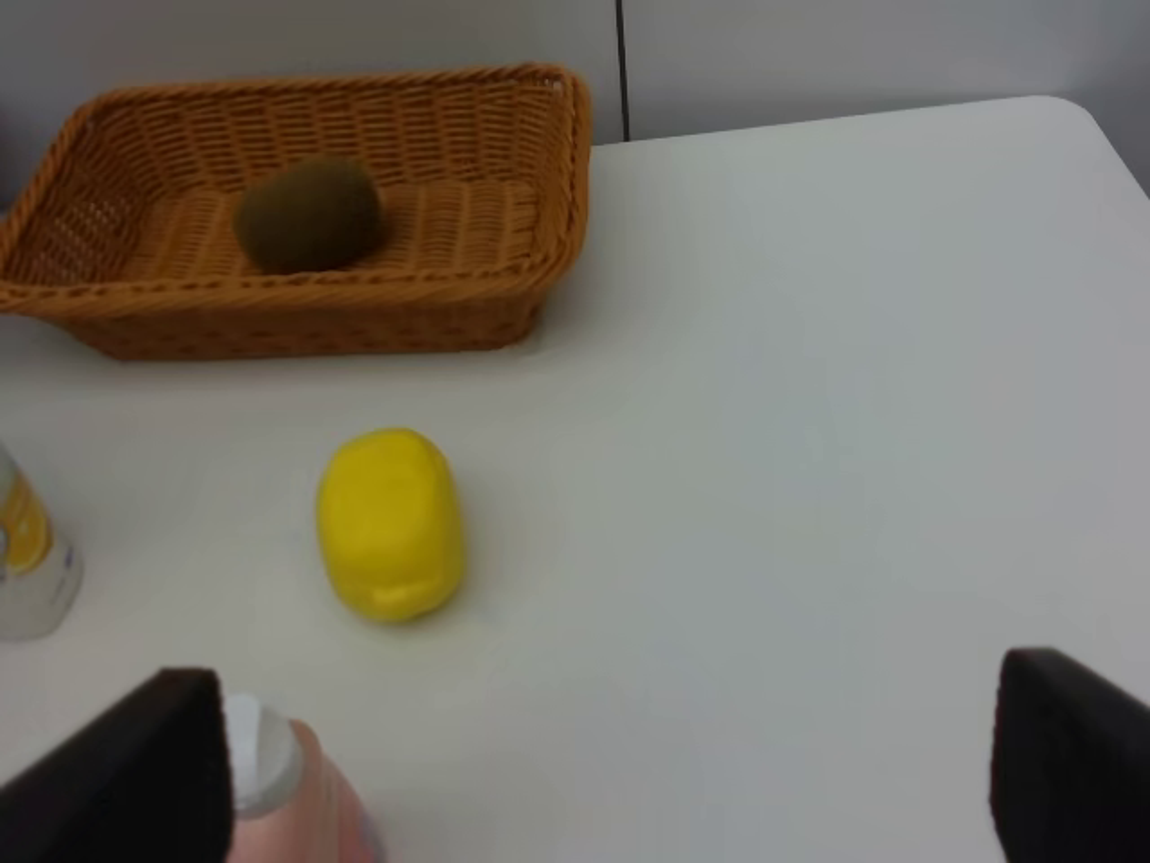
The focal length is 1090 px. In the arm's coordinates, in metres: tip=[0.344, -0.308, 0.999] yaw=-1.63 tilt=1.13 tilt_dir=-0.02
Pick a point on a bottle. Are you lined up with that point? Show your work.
Bottle: at (300, 813)
Spot straight below the gripper: below the picture
Offset right in the picture ≈ -0.085 m
Offset up in the picture ≈ 0.068 m
Picture right, in the arm's axes = (cos(yaw), sin(yaw)) = (cos(-1.63), sin(-1.63)) = (-0.059, -0.998)
Picture up, in the arm's axes = (-sin(yaw), cos(yaw)) = (0.998, -0.059)
Move = offset right · picture right + offset up · picture up = -0.085 · (-0.059, -0.998) + 0.068 · (0.998, -0.059) = (0.073, 0.081) m
Goal = tip + move = (0.344, -0.308) + (0.073, 0.081) = (0.417, -0.227) m
Length of the move = √(0.073² + 0.081²) = 0.109 m
Lined up (within 0.02 m)? 0.109 ≥ 0.02, so no
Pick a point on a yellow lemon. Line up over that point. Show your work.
Yellow lemon: at (389, 522)
Spot straight below the gripper: below the picture
Offset right in the picture ≈ -0.079 m
Offset up in the picture ≈ 0.192 m
Picture right, in the arm's axes = (cos(yaw), sin(yaw)) = (cos(-1.63), sin(-1.63)) = (-0.059, -0.998)
Picture up, in the arm's axes = (-sin(yaw), cos(yaw)) = (0.998, -0.059)
Move = offset right · picture right + offset up · picture up = -0.079 · (-0.059, -0.998) + 0.192 · (0.998, -0.059) = (0.196, 0.068) m
Goal = tip + move = (0.344, -0.308) + (0.196, 0.068) = (0.540, -0.240) m
Length of the move = √(0.196² + 0.068²) = 0.207 m
Lined up before the move (within 0.02 m)? 0.207 ≥ 0.02, so no
